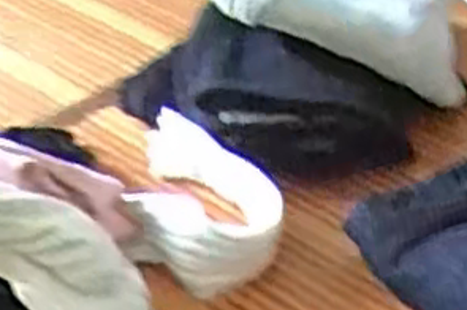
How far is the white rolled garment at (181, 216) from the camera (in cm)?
85.6
